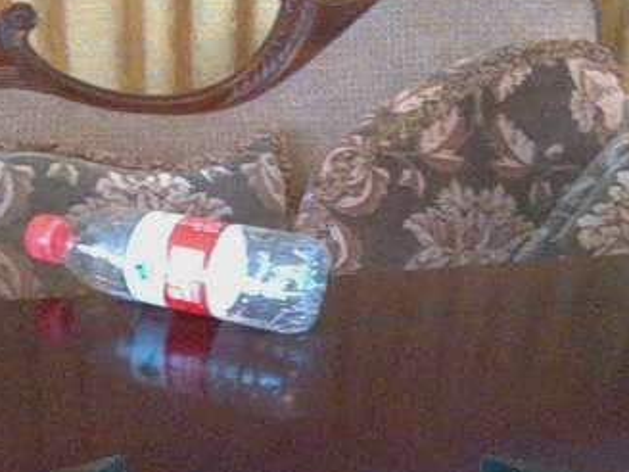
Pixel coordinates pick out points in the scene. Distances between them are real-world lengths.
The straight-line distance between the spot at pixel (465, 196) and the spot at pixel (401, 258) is 0.2 m.
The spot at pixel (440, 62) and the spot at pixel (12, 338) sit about 1.4 m from each other.
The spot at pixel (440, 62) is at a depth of 1.7 m.
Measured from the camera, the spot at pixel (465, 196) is 1.6 m away.
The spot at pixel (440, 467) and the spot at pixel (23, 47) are 1.4 m apart.
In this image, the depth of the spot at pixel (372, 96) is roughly 1.7 m.
